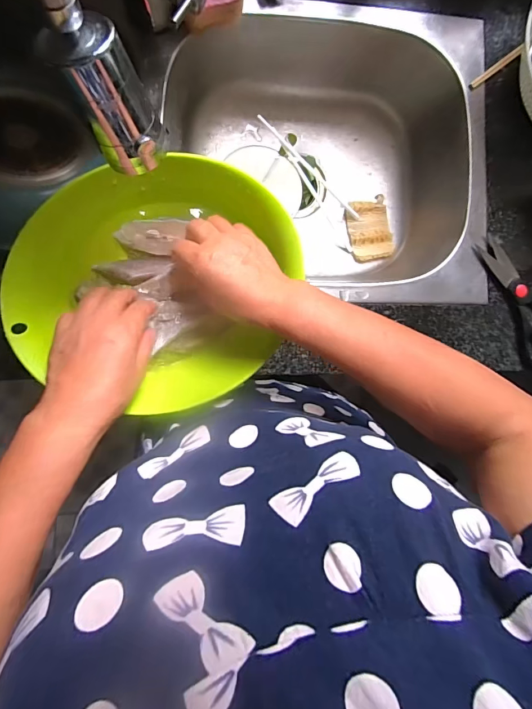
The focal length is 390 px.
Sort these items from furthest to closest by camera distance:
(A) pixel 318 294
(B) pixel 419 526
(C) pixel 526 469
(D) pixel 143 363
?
(D) pixel 143 363 > (A) pixel 318 294 > (C) pixel 526 469 > (B) pixel 419 526

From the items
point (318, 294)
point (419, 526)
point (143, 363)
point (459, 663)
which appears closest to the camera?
point (459, 663)

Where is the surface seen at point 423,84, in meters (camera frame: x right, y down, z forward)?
(0.242, -0.415, 0.523)

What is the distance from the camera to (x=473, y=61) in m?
0.48

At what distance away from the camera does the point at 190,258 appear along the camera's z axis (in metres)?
0.36

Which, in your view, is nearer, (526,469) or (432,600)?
(432,600)

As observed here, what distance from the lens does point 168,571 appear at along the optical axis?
24.0 cm

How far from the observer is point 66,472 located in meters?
0.32

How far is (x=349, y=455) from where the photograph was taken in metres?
0.25

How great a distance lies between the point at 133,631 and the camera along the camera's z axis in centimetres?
22.2

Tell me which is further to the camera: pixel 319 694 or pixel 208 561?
pixel 208 561

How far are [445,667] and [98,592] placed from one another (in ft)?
0.54

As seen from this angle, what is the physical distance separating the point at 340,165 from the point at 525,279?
346 millimetres

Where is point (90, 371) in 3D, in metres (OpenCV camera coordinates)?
(-0.147, 0.009, 0.339)

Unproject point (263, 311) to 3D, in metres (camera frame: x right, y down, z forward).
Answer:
(-0.002, -0.042, 0.341)

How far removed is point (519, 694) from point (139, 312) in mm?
349

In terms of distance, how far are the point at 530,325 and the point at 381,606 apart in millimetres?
479

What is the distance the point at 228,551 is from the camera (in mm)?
244

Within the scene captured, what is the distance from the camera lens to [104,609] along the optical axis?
0.736ft

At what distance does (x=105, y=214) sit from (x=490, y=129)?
1.734 ft

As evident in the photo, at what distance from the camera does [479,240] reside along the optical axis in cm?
51.8

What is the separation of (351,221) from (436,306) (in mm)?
232

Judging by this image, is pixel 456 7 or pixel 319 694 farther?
pixel 456 7
